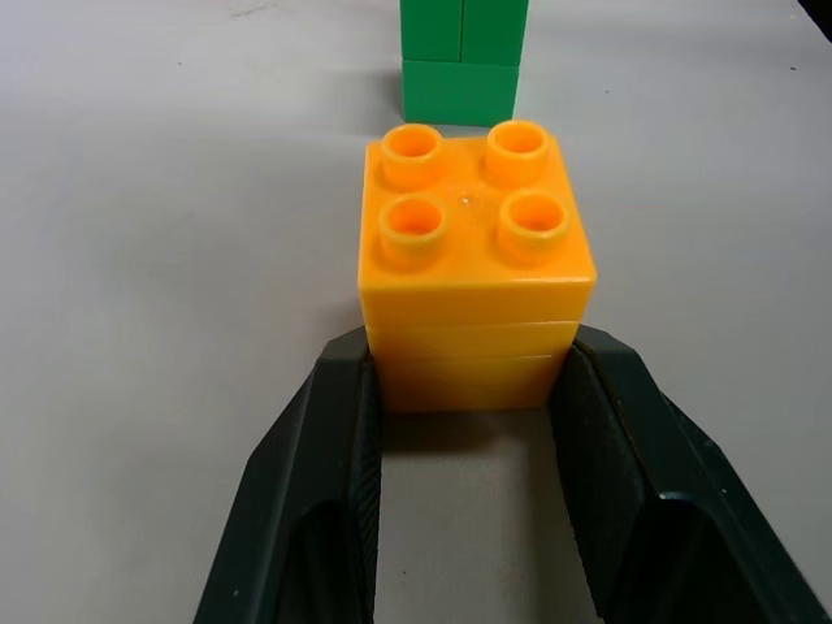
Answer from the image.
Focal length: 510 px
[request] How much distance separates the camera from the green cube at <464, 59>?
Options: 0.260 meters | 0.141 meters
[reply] 0.141 meters
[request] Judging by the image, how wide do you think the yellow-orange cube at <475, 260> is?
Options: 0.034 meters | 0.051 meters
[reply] 0.034 meters
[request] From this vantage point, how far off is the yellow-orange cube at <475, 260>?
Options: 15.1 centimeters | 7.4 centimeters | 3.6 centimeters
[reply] 7.4 centimeters
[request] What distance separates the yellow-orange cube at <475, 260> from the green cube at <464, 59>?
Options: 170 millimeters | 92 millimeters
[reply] 92 millimeters
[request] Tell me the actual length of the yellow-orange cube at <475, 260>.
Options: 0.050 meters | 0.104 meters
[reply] 0.050 meters
